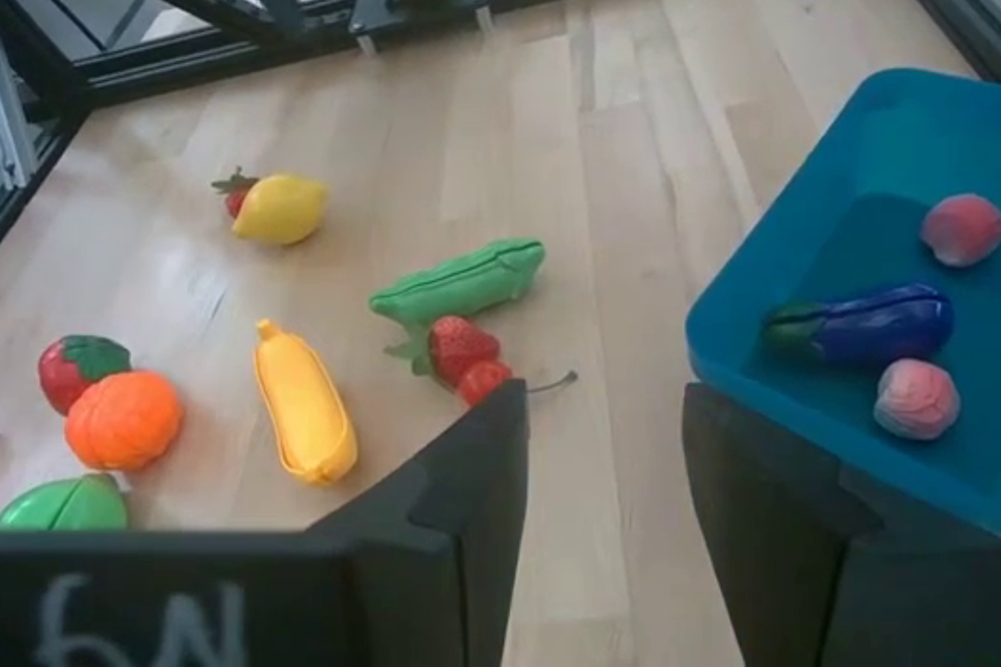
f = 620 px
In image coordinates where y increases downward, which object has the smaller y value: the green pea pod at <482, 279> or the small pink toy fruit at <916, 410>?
the green pea pod

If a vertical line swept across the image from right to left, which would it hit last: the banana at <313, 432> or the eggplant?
the banana

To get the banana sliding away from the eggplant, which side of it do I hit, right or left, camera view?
right

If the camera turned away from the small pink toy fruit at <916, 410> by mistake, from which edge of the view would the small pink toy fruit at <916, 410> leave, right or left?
right

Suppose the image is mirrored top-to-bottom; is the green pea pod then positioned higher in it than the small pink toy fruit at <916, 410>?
no

